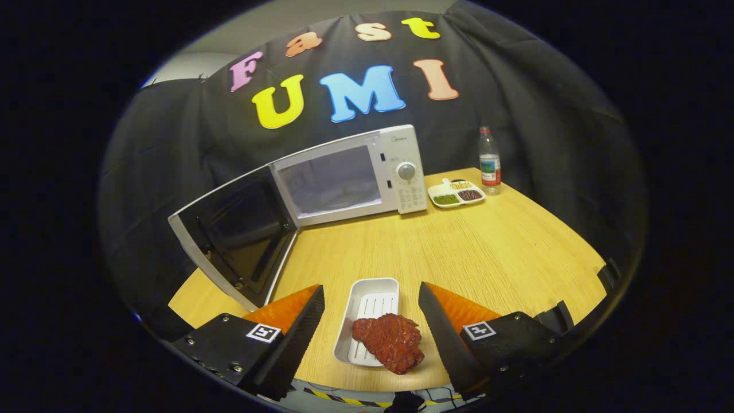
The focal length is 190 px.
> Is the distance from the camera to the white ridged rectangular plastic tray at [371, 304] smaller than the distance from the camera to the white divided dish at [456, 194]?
Yes.
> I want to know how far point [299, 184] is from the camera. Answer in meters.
0.478 meters.
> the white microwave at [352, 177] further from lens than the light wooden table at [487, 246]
Yes.
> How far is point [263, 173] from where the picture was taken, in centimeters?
39.9 centimeters.
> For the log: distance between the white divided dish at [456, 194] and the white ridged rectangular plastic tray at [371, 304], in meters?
0.384 meters.
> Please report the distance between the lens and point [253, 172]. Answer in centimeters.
35.7 centimeters.
